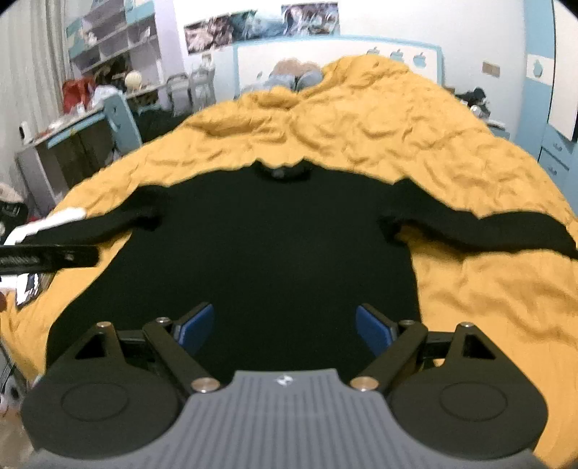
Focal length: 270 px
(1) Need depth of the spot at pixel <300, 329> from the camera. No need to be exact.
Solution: 0.29 m.
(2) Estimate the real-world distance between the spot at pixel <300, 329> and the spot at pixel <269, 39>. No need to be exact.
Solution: 2.12 m.
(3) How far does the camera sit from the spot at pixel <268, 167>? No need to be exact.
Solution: 0.66 m.
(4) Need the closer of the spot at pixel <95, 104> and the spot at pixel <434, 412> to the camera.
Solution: The spot at pixel <434, 412>.
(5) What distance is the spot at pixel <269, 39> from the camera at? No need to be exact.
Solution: 1.63 m.
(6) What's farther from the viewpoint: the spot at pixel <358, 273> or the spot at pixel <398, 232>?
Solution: The spot at pixel <398, 232>.
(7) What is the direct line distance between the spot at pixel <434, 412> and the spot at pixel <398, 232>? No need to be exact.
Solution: 0.42 m.
